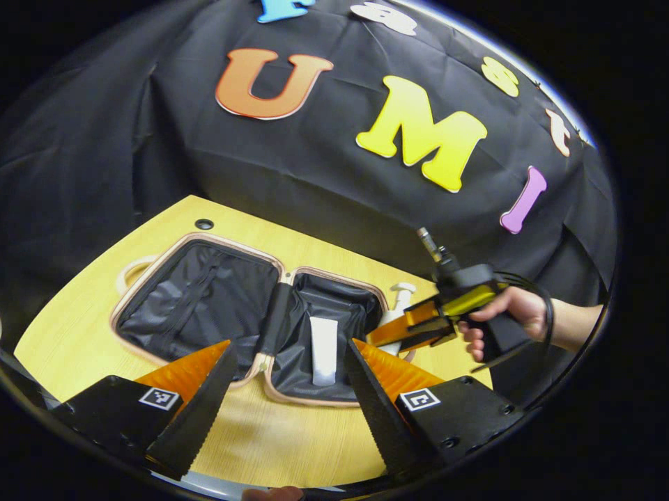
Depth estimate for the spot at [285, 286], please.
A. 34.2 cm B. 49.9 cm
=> A
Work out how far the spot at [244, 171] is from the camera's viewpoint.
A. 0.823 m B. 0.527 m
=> B
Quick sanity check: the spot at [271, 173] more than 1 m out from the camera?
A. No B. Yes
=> A
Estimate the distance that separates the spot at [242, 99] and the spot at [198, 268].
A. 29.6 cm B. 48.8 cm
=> B
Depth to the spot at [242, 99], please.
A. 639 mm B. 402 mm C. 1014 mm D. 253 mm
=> B
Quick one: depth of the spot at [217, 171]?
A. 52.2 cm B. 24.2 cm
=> A
